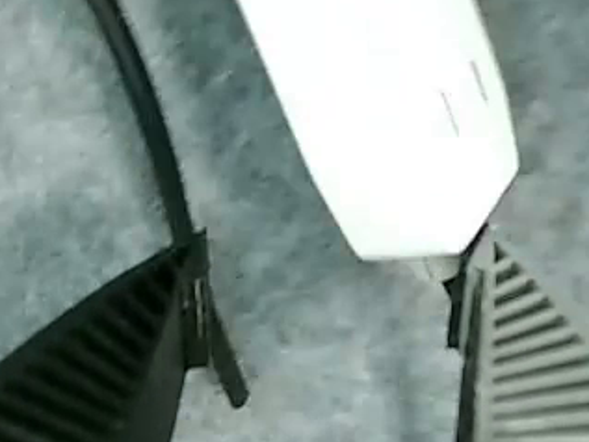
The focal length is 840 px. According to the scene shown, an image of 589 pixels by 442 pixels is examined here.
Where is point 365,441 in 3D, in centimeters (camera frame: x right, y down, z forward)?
(1.3, 4.2, 16.9)

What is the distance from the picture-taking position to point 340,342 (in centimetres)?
15.9

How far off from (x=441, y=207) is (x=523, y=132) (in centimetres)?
3.5

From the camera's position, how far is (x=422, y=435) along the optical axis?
168 millimetres

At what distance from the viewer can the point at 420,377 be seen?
0.162 meters

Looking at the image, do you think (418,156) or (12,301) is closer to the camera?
(418,156)

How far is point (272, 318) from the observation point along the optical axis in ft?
0.518

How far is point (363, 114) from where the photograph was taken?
108mm

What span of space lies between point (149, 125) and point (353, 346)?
5.7 cm

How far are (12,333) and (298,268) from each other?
0.057 metres

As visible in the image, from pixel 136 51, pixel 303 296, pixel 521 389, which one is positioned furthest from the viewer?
pixel 303 296

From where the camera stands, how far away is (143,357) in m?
0.106

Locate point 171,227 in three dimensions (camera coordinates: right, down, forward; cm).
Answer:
(-2.2, 0.1, 14.9)

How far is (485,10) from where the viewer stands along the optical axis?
13.2 cm

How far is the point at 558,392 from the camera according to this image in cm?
9.4

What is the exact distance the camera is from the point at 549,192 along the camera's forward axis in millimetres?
145

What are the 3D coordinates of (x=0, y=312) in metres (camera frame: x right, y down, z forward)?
(-0.056, 0.017, 0.160)

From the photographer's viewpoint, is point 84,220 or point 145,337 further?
point 84,220

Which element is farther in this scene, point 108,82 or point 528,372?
point 108,82

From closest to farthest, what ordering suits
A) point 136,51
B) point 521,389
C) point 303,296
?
point 521,389, point 136,51, point 303,296

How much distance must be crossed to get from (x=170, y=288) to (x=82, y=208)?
0.038 metres

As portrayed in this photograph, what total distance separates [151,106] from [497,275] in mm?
62
